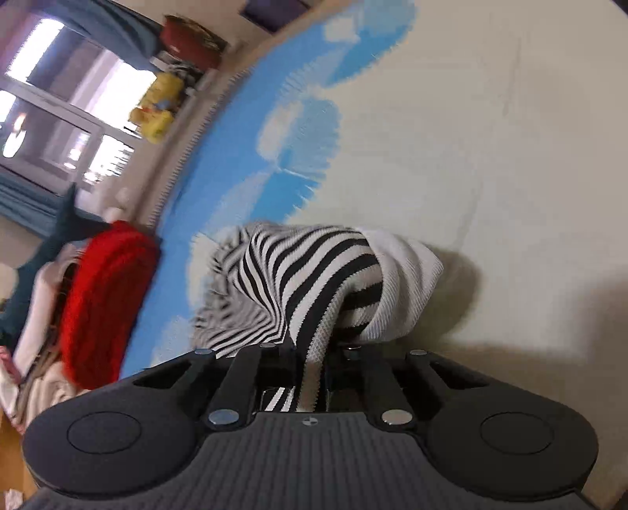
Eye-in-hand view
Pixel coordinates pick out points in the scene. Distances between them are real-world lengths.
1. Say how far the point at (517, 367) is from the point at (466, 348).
35 mm
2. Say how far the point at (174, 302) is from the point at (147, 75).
1977 mm
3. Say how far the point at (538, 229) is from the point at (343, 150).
227 mm
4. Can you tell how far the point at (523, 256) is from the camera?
137 mm
